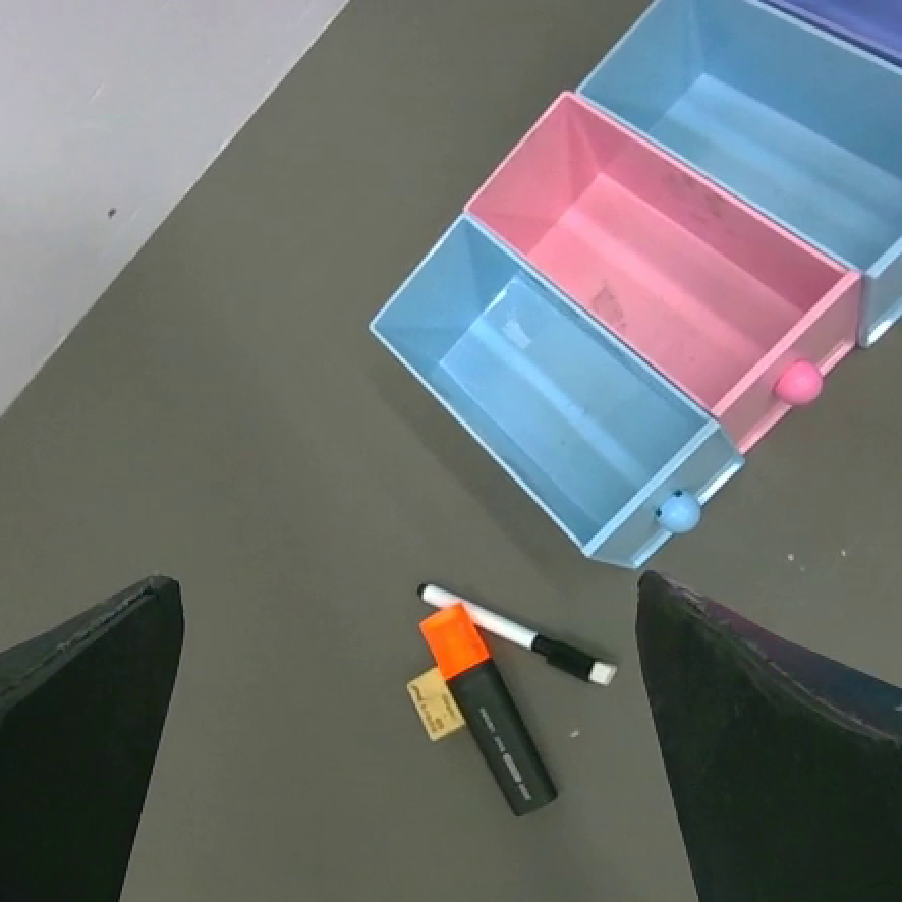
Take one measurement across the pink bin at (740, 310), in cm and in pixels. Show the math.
Actual span ≈ 18.0 cm
Edges: (534, 129), (822, 381)
Span in the image = √((822 − 534)² + (381 − 129)²) = 383 px
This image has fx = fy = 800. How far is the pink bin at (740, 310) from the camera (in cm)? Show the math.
Distance = focal length × actual span / span in the image = 800 × 18.0 / 383 = 37.6 cm
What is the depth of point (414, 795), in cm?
41.8
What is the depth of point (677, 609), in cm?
12.5
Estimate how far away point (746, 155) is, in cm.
40.2
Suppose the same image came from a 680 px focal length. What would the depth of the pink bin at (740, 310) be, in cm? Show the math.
Distance = focal length × actual span / span in the image = 680 × 18.0 / 383 = 32.0 cm
